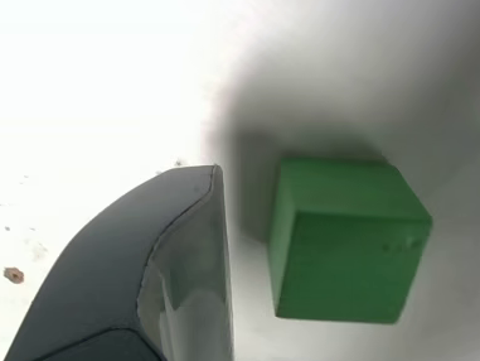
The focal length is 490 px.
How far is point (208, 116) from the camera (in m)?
0.165
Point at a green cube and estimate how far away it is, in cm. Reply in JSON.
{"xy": [350, 227], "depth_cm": 13.9}
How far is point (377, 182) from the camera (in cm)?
15.9
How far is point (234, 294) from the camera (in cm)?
20.3
